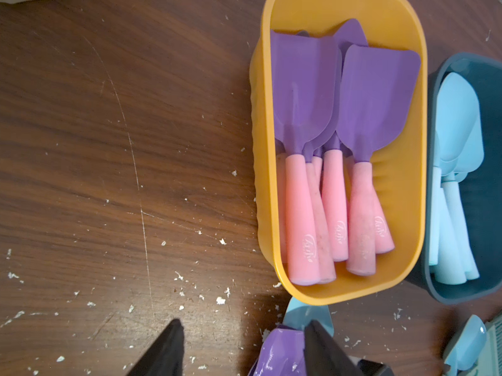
Query: Would a small leftward shift of the gripper, as seen by the wrist camera, take it away from or toward the purple shovel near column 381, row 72?
A: away from B: toward
Result: A
Query: If this photo were turned upside down, which would then appear higher in it: the purple shovel or the pink handle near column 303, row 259?
A: the pink handle B: the purple shovel
Result: A
Query: Would a gripper moving from the purple shovel to the pink handle need to go leftward in the frame?
A: no B: yes
Result: B
Query: Suppose the picture is shown in a mirror. Does the yellow box near column 389, row 20 then appear on the right?
A: yes B: no
Result: B
Query: Would the test x > width / 2 evaluate to true for the yellow box near column 389, row 20?
A: yes B: no
Result: A
